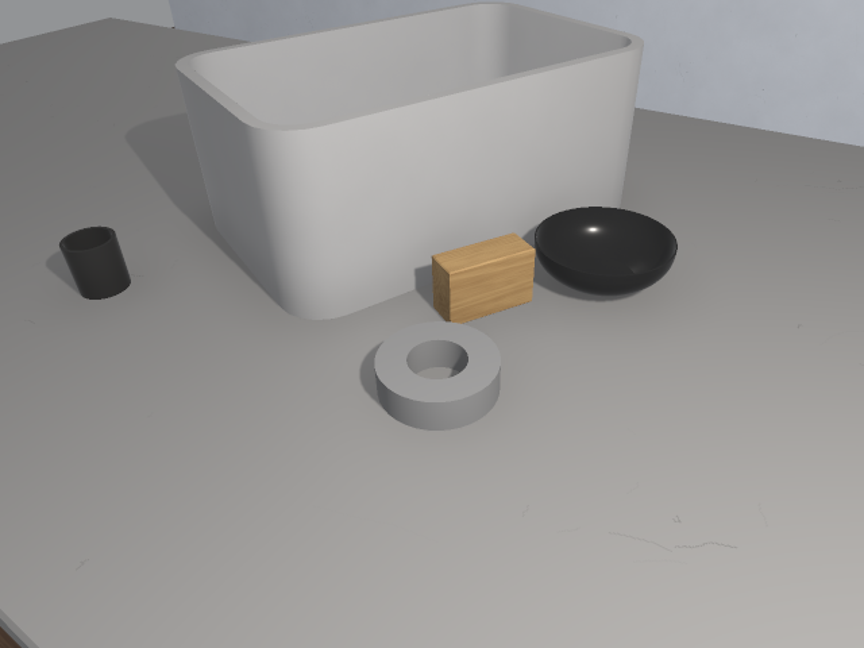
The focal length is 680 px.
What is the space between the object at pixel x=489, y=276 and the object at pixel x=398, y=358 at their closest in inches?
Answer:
0.8
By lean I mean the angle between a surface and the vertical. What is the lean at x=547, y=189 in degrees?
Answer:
0
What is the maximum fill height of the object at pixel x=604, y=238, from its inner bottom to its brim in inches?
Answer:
1.1
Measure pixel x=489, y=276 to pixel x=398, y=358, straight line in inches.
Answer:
3.2
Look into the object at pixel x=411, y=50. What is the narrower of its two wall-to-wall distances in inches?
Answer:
6.7
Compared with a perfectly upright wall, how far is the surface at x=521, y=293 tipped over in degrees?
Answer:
0
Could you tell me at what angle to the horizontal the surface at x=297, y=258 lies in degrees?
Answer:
90
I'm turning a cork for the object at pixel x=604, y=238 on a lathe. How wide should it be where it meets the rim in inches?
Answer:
3.3
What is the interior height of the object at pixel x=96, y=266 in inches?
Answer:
1.1
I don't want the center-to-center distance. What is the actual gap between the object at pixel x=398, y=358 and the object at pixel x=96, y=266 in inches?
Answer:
7.8
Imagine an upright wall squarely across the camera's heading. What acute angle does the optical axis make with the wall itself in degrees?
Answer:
53
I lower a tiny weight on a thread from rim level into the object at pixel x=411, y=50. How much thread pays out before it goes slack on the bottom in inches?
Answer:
4.4
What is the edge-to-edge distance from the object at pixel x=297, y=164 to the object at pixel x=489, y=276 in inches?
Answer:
1.0
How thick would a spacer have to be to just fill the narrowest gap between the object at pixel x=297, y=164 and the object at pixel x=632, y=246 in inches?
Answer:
0.6
